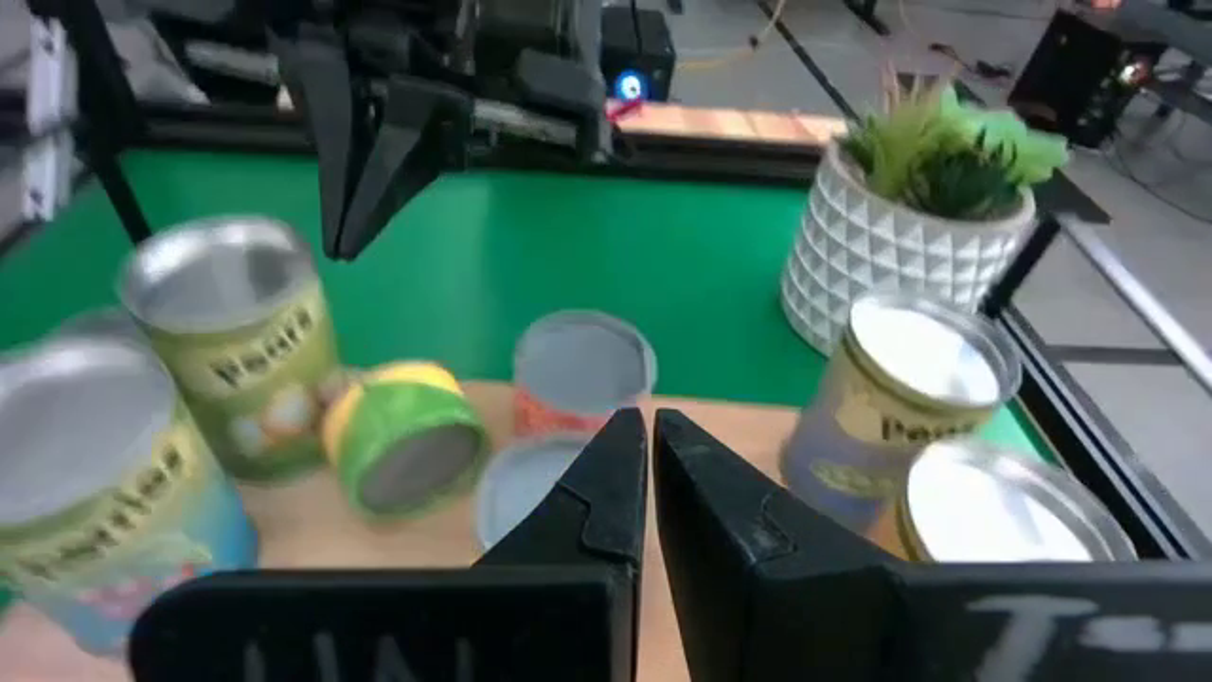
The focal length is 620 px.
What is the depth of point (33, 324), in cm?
39.0
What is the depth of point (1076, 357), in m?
1.815
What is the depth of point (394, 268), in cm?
46.8
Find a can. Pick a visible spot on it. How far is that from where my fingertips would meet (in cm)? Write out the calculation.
Where the fingertips would meet: pixel (661, 441), depth: about 10.9 cm
Can: pixel (220, 292), depth: about 23.3 cm
Forward = object depth - fingertip depth = 23.3 - 10.9 = 12.4 cm
Right of the fingertips: about -15.6 cm
Down from the fingertips: about -3.5 cm
Total distance = sqrt(forward^2 + right^2 + down^2) = sqrt(12.4^2 + (-15.6)^2 + (-3.5)^2) = 20.2 cm
